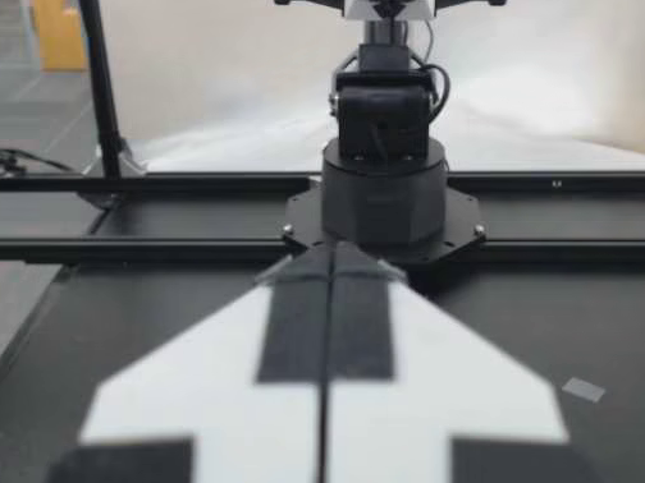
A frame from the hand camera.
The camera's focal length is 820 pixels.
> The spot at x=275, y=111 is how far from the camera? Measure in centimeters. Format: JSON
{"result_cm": 102.3}
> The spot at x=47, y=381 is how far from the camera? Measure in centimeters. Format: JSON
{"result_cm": 64.7}
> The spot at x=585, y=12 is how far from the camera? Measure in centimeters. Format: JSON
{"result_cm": 97.5}
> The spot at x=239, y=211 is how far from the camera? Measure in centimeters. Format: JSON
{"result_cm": 93.6}
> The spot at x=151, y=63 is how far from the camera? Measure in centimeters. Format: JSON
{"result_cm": 96.6}
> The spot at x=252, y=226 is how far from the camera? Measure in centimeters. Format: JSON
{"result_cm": 89.6}
